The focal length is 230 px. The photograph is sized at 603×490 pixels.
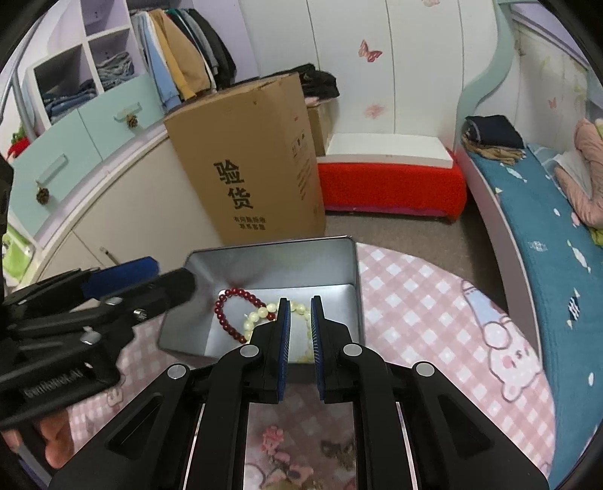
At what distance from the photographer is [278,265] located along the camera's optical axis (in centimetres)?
20.1

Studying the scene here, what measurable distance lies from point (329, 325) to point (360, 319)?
39 mm

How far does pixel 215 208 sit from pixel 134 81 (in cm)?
69.2

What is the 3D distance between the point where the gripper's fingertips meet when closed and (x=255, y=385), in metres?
0.065

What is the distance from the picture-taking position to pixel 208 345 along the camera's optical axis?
0.202 meters

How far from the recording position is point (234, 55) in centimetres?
91.2

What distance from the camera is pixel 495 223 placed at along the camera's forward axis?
2.170 feet

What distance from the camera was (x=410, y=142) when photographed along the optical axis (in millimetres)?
1051

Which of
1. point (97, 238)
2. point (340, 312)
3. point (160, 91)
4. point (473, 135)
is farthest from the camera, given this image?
point (473, 135)

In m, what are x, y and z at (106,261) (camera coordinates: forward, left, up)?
(0.555, 0.606, -0.033)

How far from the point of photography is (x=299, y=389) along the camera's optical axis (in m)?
0.164

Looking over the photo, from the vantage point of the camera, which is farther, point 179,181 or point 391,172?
point 391,172

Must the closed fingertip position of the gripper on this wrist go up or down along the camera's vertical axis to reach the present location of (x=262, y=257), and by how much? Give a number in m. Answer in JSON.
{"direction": "up", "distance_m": 0.031}

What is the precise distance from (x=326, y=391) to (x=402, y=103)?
1.399 m

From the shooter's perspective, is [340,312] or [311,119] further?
[311,119]

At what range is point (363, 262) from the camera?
233mm

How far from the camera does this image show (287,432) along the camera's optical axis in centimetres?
14.0

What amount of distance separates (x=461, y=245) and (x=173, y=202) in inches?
54.99

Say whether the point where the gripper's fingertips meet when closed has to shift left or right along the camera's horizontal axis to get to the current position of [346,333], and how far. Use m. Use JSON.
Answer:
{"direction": "right", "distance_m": 0.020}

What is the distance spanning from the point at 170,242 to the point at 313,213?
2.053 ft

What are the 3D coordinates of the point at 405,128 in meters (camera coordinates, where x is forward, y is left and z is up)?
(1.113, -0.626, 0.712)

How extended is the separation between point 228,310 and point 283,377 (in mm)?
165

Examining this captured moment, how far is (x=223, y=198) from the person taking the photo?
0.904 meters

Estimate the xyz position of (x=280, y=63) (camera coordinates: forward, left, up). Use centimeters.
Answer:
(98.8, 9.4, 104.3)

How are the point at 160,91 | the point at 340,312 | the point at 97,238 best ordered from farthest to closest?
the point at 160,91 → the point at 97,238 → the point at 340,312

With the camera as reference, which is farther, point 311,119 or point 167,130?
point 311,119

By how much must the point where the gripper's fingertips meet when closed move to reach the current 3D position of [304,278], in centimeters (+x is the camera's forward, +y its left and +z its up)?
(8.6, -0.5, 1.1)
